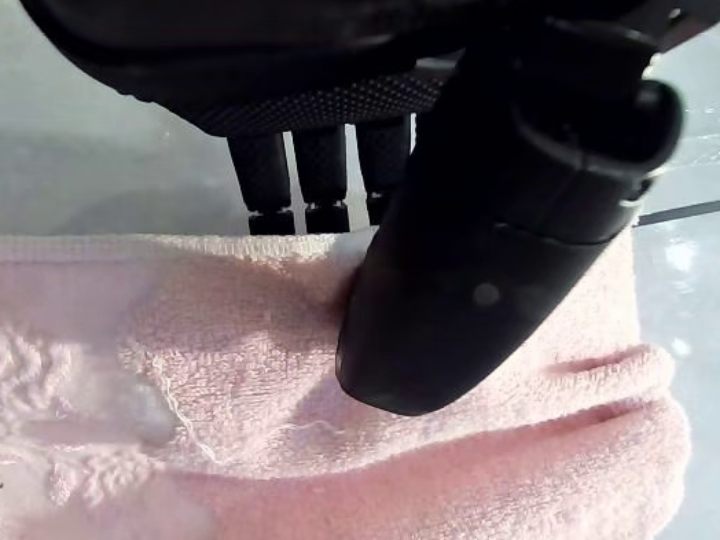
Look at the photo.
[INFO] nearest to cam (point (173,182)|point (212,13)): Point (212,13).
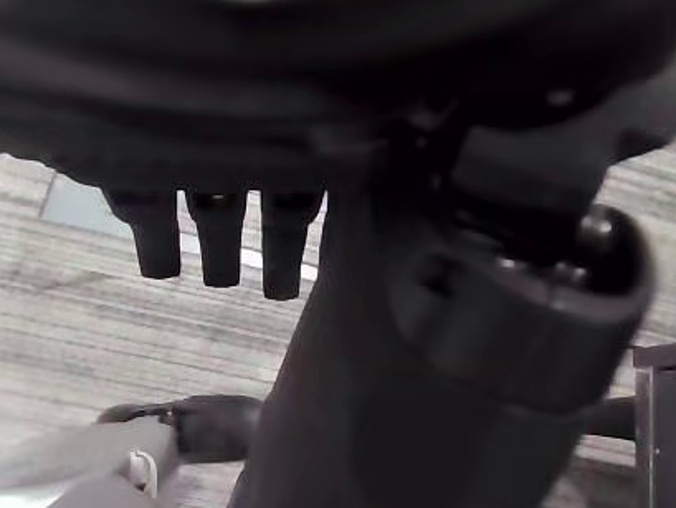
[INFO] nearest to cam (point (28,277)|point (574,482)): Point (28,277).
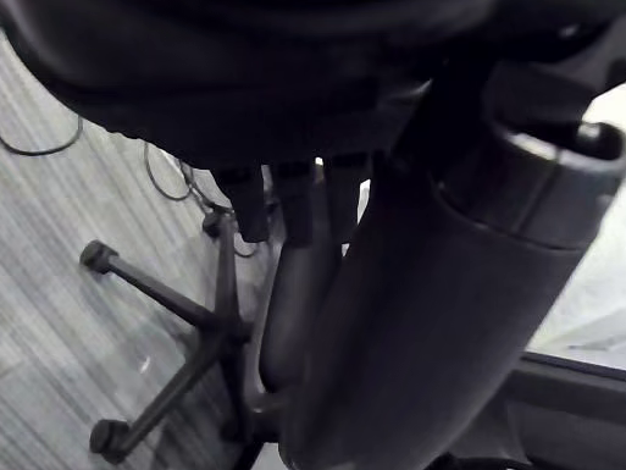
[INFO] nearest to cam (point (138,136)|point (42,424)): Point (138,136).
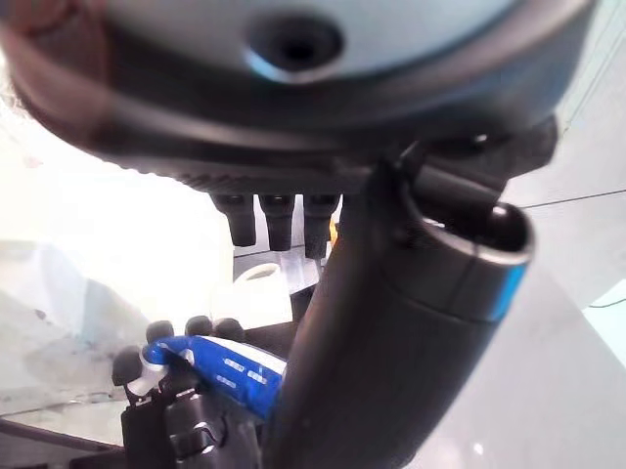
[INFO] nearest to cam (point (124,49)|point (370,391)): Point (124,49).
